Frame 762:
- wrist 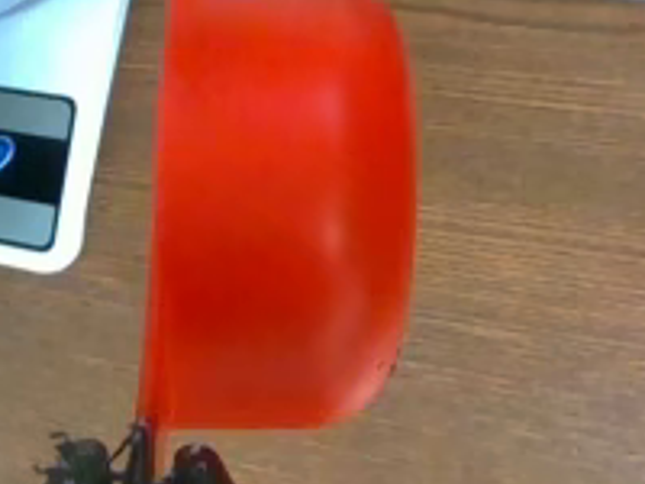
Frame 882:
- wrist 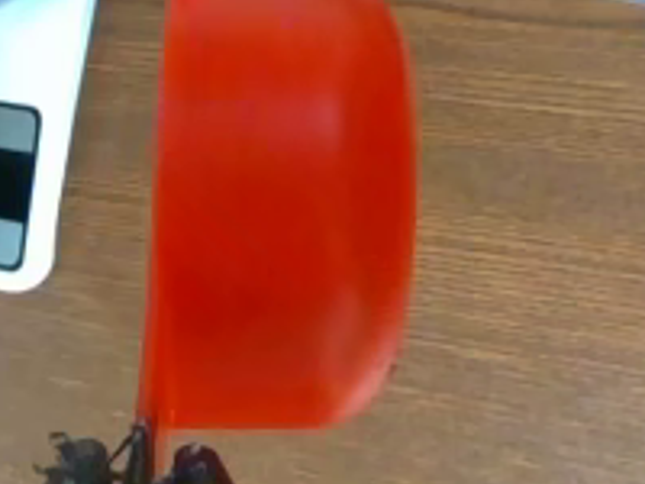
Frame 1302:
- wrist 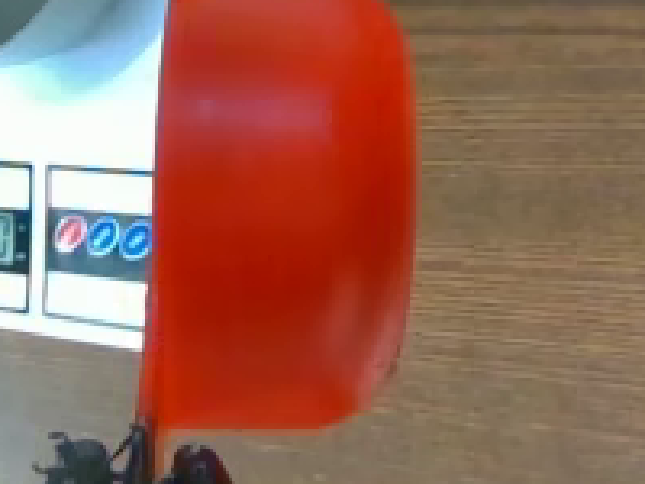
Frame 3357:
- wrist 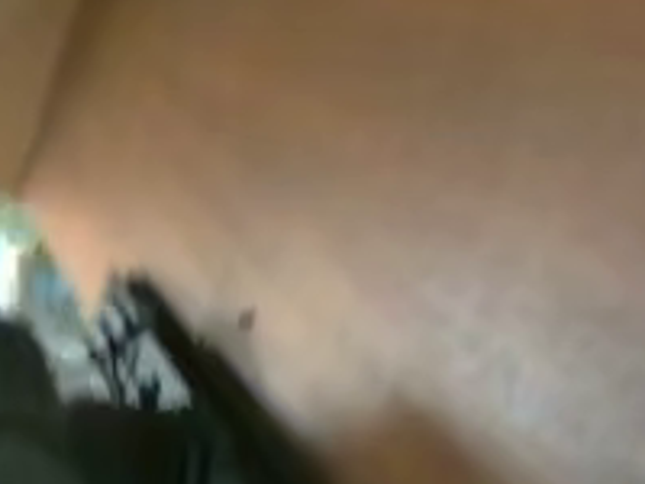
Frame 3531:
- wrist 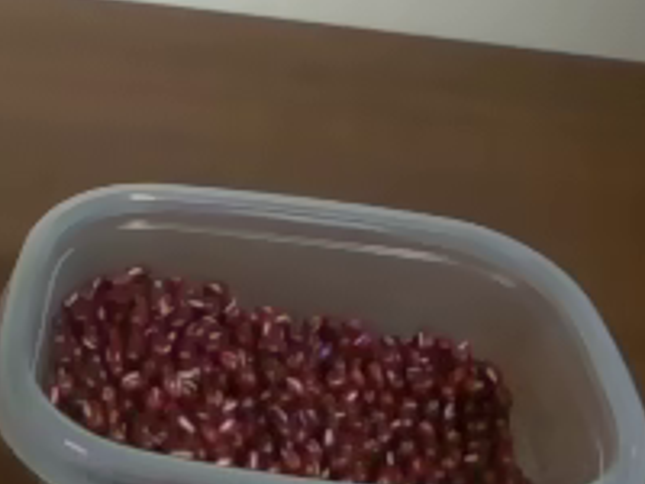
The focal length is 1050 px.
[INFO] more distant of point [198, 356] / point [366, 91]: point [366, 91]
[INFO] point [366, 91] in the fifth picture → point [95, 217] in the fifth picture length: 28.9 centimetres
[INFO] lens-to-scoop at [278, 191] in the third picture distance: 9.5 centimetres
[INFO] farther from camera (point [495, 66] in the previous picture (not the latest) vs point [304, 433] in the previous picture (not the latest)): point [304, 433] in the previous picture (not the latest)
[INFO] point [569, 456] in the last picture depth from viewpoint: 29.3 centimetres
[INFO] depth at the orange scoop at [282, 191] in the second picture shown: 9.5 centimetres
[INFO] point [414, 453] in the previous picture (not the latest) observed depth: 43.2 centimetres
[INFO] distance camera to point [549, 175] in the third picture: 33.5 centimetres
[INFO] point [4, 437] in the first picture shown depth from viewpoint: 37.5 centimetres
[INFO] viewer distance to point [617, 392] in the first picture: 34.8 centimetres
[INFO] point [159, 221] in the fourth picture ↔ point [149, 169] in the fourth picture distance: 5.3 centimetres
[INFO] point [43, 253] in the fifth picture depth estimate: 28.0 centimetres
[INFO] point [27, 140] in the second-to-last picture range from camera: 100.2 centimetres
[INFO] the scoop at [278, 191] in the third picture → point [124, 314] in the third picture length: 28.2 centimetres
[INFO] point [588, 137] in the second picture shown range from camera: 33.1 centimetres
